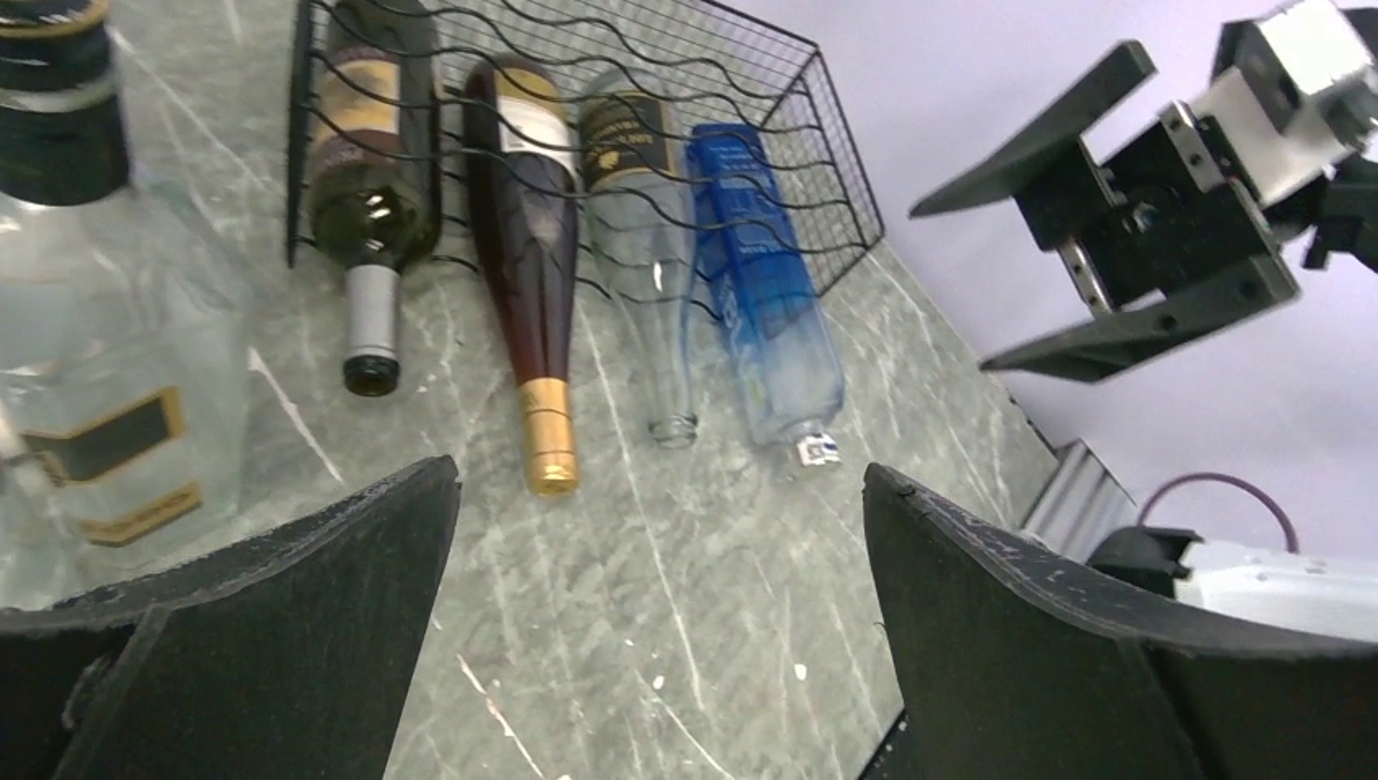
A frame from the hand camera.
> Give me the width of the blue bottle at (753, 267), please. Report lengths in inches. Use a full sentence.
The estimated width of the blue bottle at (753, 267) is 2.9 inches.
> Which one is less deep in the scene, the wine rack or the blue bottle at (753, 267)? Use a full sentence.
Comparing the wine rack with the blue bottle at (753, 267), the nearer to the camera is the blue bottle.
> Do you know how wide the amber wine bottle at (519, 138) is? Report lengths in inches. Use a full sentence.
The amber wine bottle at (519, 138) has a width of 2.1 inches.
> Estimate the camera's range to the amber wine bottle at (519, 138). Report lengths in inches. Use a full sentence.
The amber wine bottle at (519, 138) has a depth from the camera of 18.0 inches.
